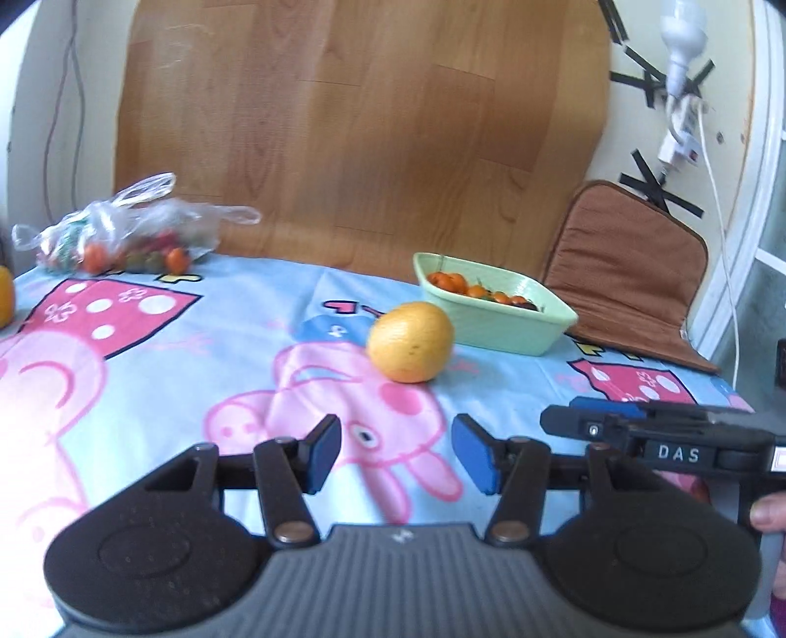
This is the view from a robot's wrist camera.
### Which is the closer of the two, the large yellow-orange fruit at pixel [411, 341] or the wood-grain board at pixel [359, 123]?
the large yellow-orange fruit

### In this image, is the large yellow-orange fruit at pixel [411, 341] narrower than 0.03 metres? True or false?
false

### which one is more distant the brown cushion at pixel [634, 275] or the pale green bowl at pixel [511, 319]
the brown cushion

